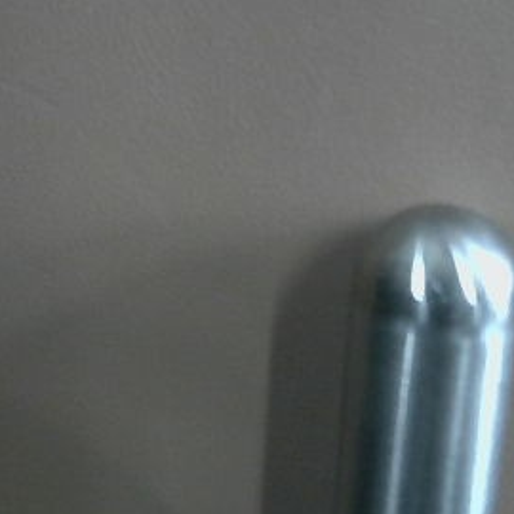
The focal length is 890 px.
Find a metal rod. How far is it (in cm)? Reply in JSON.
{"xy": [440, 275], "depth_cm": 12.5}
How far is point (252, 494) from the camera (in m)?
0.154
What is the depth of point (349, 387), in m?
0.141
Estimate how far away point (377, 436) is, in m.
0.134
